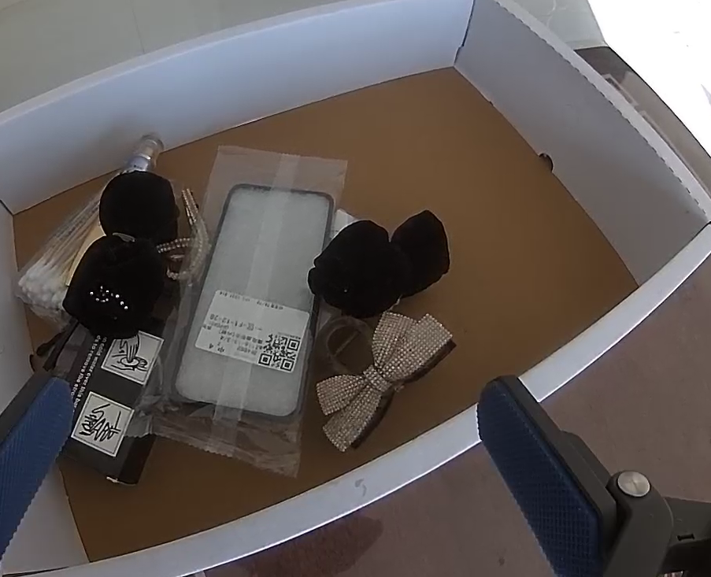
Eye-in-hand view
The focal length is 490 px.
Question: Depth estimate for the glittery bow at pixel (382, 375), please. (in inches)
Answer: 10.0 inches

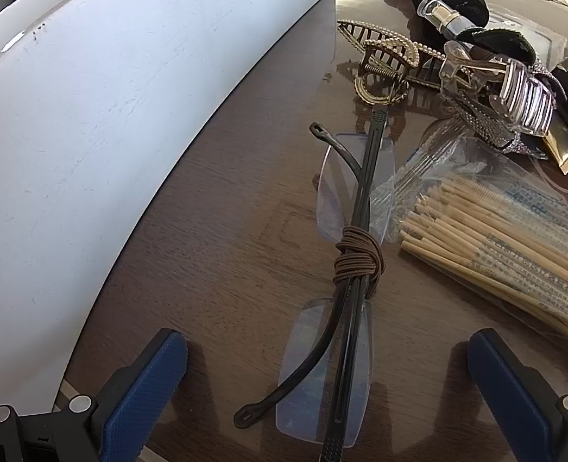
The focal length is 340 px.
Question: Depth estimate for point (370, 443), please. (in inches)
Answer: 3.8 inches

